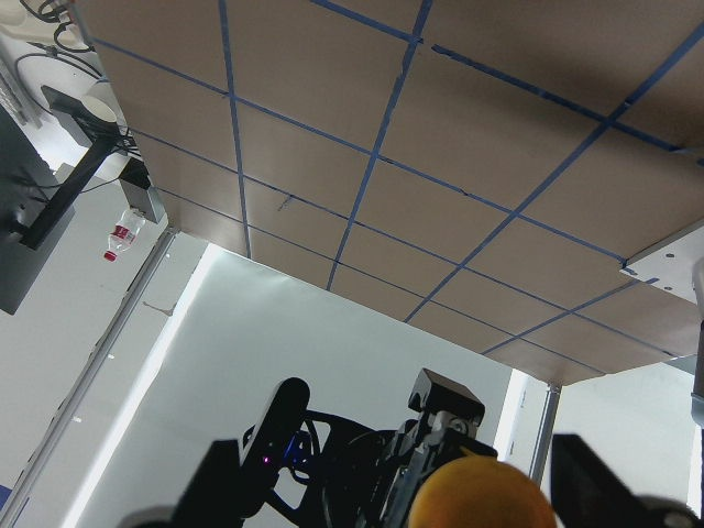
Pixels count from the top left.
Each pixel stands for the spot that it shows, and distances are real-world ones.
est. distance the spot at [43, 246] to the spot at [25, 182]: 7 in.
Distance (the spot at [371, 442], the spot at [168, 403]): 92 in.
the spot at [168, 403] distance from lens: 94 in.
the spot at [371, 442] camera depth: 12 in.
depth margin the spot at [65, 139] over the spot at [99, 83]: 15 in.
